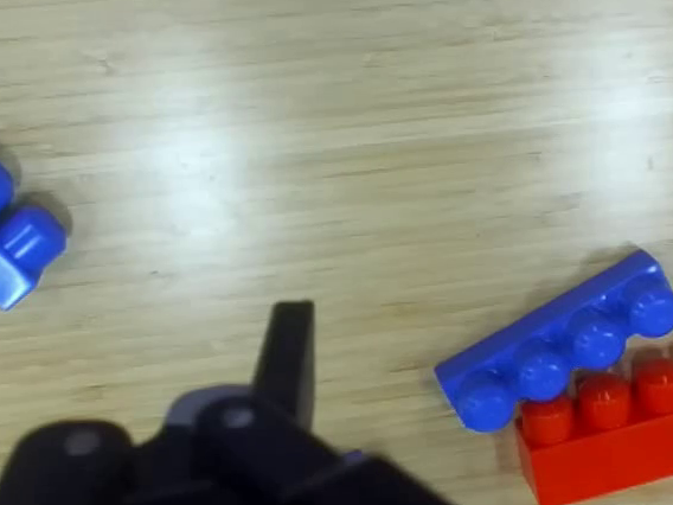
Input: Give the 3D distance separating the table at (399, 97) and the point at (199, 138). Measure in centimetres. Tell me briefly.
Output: Best guess: 9.5 centimetres.
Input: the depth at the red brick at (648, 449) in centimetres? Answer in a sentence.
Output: Its depth is about 45.0 centimetres.
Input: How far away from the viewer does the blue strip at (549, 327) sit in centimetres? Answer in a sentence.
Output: That's 43.3 centimetres.
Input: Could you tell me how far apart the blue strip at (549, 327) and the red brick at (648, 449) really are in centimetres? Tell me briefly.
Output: 8.9 centimetres or so.
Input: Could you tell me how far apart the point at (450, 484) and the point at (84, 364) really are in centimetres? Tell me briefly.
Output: Roughly 20.8 centimetres.
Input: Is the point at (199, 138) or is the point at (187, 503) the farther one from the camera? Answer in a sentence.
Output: That would be the point at (199, 138).
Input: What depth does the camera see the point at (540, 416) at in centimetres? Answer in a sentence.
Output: It's roughly 44.4 centimetres from the lens.
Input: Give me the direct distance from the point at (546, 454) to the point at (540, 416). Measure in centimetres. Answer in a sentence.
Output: That's roughly 2.0 centimetres.
